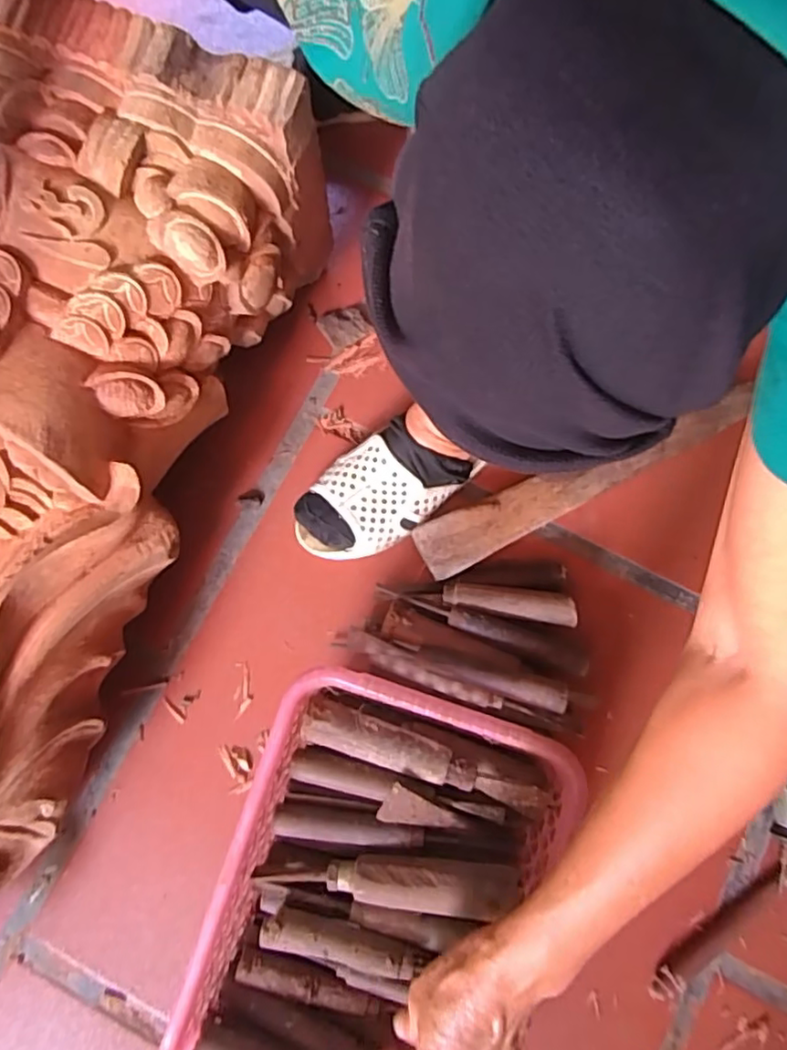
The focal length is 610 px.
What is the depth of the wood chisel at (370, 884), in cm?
44.0
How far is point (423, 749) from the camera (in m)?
0.452
